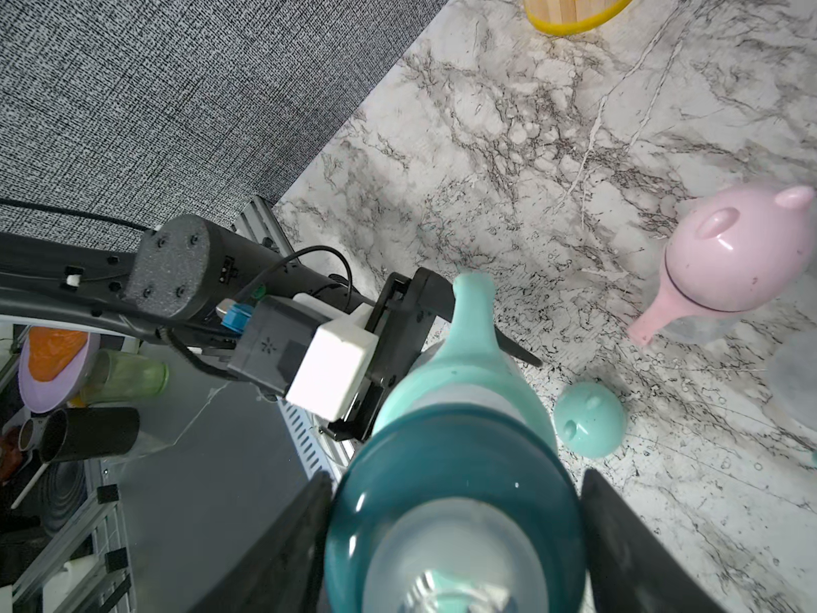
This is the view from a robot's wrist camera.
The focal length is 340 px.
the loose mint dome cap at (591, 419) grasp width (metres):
0.068
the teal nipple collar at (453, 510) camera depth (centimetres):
7.5
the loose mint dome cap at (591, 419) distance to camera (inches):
12.3
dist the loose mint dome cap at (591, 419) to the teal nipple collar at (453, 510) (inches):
10.8
